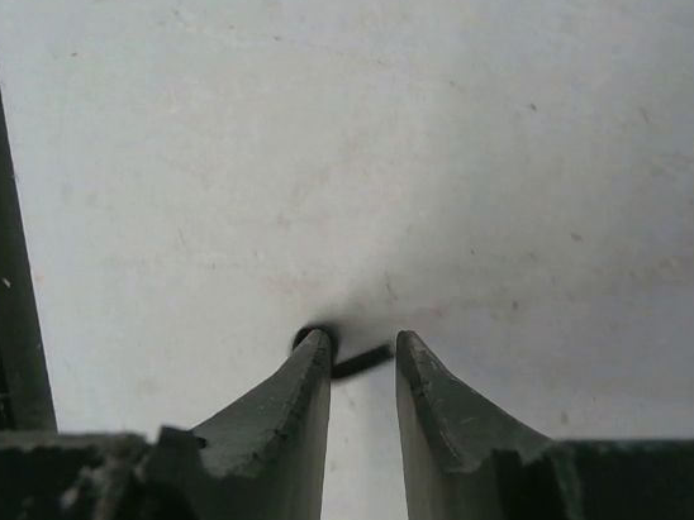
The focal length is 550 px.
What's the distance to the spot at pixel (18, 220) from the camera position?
17.4 centimetres
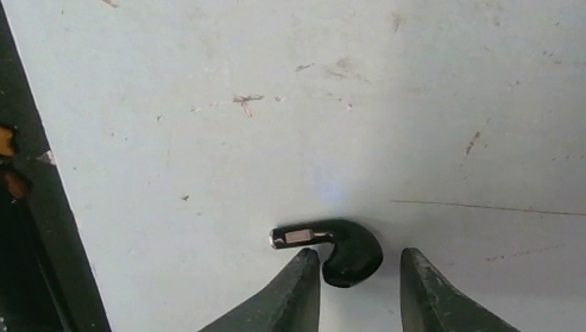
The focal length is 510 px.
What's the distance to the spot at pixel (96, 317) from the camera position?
20.3 centimetres
